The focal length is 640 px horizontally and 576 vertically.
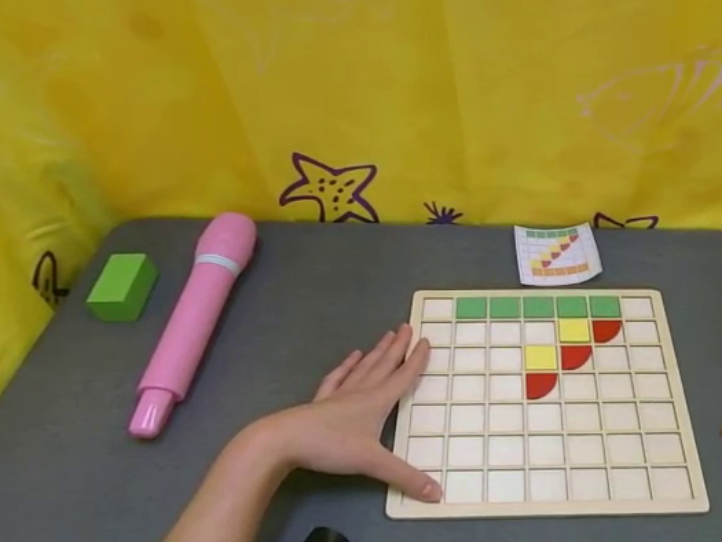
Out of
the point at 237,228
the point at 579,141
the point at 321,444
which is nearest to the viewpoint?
the point at 321,444

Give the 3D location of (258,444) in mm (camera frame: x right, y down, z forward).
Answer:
(-60, 119, 419)

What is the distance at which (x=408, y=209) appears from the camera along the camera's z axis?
653mm

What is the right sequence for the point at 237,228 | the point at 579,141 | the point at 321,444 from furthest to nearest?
the point at 237,228
the point at 579,141
the point at 321,444

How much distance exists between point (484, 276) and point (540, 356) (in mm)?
111

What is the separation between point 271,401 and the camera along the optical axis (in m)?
0.53

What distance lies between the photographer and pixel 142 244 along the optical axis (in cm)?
72.2

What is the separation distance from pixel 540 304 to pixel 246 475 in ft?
0.93

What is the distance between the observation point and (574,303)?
54.4 cm

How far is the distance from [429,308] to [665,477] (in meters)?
0.25

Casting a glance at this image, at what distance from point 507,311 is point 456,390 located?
97mm

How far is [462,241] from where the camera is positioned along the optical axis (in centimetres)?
63.1

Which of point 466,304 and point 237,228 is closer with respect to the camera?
point 466,304

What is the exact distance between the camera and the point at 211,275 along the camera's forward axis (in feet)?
1.96

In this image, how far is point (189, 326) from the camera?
1.852ft

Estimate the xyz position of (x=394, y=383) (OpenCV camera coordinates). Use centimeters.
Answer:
(2.6, 9.5, 49.3)

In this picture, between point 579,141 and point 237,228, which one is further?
point 237,228

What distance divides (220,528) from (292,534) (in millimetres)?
71

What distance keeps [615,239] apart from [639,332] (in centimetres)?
13.1

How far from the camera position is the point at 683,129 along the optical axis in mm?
508

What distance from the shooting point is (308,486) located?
0.47m

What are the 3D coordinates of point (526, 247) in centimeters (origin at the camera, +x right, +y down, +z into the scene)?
(15.9, -2.6, 60.7)
